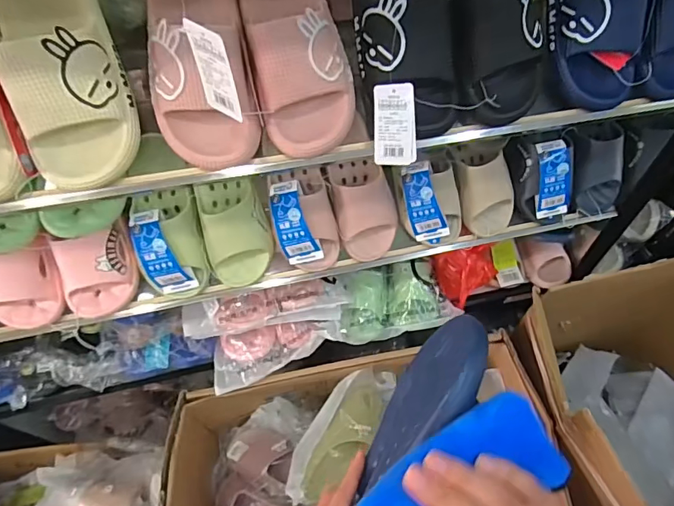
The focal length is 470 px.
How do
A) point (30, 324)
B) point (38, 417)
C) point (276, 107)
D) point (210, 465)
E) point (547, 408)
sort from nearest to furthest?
point (276, 107) < point (30, 324) < point (547, 408) < point (210, 465) < point (38, 417)

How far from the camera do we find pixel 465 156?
820 millimetres

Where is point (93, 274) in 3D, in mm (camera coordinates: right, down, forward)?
(-354, 34, 750)

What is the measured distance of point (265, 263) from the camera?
804mm

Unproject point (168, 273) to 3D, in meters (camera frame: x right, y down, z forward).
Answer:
(-0.250, 0.033, 0.752)

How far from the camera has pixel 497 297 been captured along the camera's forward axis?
1057 millimetres

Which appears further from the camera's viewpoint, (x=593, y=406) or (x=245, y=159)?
(x=593, y=406)

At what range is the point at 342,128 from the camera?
582 mm

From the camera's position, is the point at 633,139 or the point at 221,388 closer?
the point at 633,139

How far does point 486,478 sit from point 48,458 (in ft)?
3.728

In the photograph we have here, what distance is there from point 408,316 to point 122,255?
53.9 cm

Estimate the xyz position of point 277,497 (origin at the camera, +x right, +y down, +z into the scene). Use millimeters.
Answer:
(-120, 512, 985)

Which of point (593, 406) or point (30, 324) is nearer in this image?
point (30, 324)

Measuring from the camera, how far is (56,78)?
0.515 metres

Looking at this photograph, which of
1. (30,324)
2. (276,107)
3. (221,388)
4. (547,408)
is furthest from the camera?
(221,388)

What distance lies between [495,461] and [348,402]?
27.58 inches

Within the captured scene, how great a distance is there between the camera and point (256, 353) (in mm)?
954

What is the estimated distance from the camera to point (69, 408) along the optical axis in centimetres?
126.4

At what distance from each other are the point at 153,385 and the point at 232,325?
1.687ft

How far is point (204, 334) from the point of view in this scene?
88.9 cm

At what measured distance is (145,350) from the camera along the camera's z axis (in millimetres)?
970

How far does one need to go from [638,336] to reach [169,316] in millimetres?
1302

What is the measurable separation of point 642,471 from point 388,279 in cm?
71.6
